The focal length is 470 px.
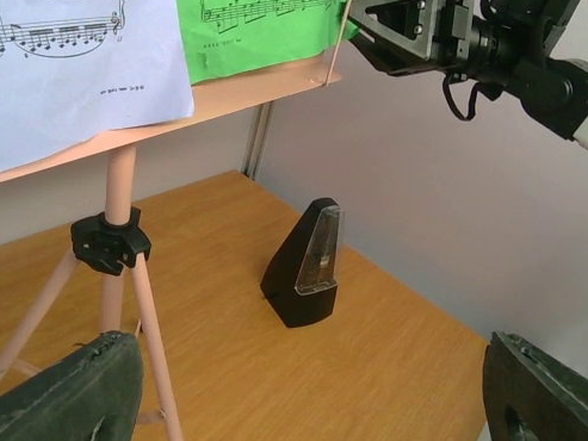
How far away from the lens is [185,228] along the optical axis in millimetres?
870

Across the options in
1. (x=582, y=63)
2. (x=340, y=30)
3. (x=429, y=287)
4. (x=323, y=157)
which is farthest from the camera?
(x=323, y=157)

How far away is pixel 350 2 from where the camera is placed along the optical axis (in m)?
0.360

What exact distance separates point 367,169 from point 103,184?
0.493m

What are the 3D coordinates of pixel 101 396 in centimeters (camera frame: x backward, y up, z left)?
(-8.1, -3.0, 3.2)

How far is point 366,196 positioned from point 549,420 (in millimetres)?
881

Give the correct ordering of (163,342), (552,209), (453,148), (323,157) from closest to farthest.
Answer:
(163,342), (552,209), (453,148), (323,157)

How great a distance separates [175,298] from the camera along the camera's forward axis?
730 millimetres

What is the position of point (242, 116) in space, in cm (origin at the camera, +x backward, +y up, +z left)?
(-101.4, 22.9, 11.2)

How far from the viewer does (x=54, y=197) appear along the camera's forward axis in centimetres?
76.2

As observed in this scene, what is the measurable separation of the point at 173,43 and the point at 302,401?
0.526 metres

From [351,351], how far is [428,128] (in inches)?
16.02

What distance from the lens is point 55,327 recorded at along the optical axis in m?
0.637

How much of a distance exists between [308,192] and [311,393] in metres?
0.482

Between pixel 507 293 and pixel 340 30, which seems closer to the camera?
pixel 340 30

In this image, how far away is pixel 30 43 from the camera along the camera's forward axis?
18.5 centimetres

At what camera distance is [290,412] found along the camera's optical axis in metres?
0.621

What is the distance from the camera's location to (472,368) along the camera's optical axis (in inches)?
30.06

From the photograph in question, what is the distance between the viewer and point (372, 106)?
875mm

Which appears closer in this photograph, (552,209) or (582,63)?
(582,63)

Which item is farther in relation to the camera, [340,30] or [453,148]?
[453,148]

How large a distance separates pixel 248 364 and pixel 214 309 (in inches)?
4.30

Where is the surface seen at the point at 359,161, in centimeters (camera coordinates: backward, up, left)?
(-92.8, 11.9, -13.2)
